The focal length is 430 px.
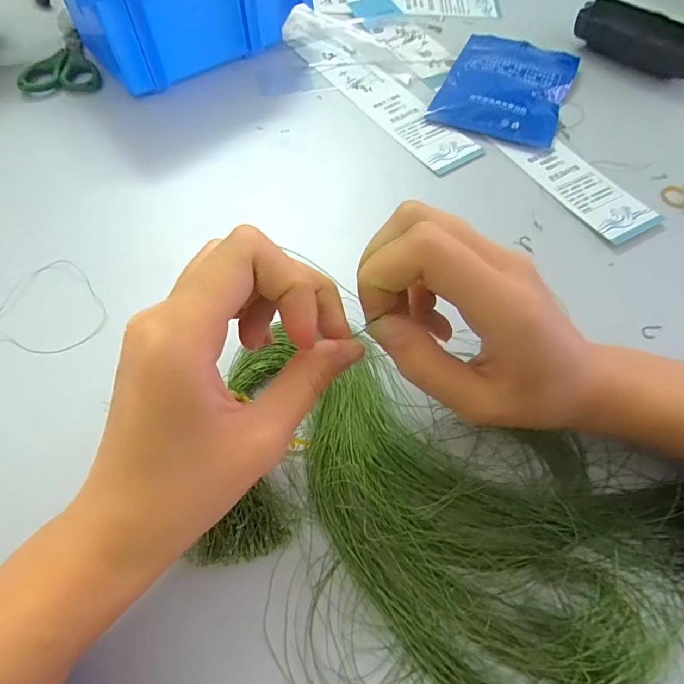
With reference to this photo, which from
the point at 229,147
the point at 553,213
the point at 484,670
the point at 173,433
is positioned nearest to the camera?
the point at 173,433

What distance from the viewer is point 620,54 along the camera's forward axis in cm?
37.7

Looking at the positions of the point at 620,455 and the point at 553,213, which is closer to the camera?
the point at 620,455

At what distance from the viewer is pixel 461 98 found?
34.3cm

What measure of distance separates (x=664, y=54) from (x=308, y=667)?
1.646 feet

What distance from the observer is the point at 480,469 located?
0.685 feet

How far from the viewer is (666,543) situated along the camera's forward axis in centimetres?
19.2

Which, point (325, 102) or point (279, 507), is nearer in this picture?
point (279, 507)

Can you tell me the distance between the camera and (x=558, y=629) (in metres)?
0.175

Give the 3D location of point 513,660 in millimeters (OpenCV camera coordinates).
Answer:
(68, 127, 170)

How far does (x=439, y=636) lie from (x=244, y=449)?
0.382 feet

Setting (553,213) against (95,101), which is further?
(95,101)

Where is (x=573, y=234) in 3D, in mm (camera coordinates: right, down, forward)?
(153, -71, 283)

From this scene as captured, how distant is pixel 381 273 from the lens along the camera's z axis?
0.148m

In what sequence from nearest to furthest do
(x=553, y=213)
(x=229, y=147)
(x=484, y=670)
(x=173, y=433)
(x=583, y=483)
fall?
(x=173, y=433), (x=484, y=670), (x=583, y=483), (x=553, y=213), (x=229, y=147)

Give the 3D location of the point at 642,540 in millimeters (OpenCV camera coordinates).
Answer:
(136, 90, 194)

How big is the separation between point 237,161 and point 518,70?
9.59 inches

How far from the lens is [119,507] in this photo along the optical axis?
130 millimetres

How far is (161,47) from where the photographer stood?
321mm

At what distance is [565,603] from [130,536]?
17.5 centimetres

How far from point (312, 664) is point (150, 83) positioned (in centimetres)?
39.8

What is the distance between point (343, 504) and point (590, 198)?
0.869 feet

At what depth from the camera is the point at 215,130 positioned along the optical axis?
334 millimetres
